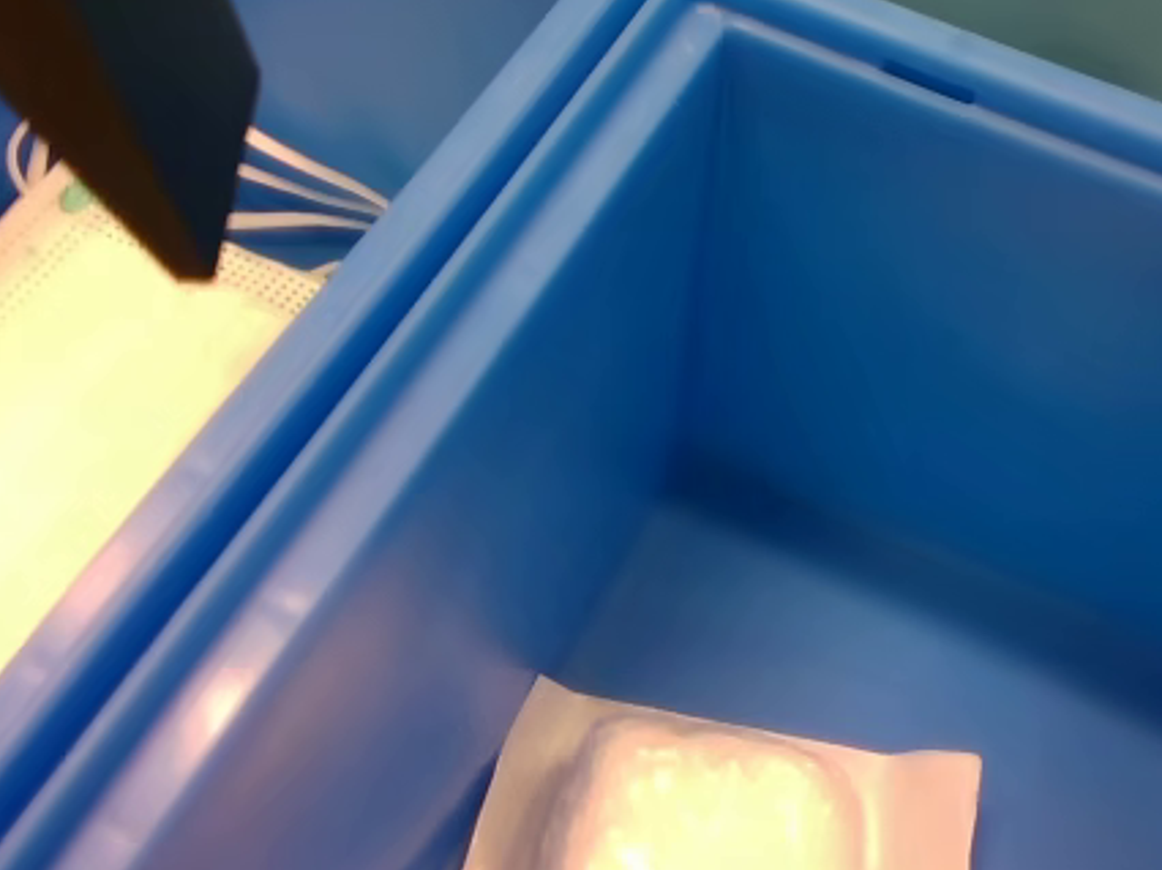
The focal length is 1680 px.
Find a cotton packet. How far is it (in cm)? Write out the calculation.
Location: (628, 819)
Endpoints: (484, 804), (975, 804)
Apparent span = 975 - 484 = 491 px
Physical span ≈ 8.4 cm
Depth = focal length * physical span / apparent span = 1680 * 8.4 / 491 = 28.7 cm
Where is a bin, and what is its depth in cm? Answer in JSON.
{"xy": [887, 385], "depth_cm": 30.0}
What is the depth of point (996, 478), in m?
0.306
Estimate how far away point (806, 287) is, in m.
0.290
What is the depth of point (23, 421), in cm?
31.0
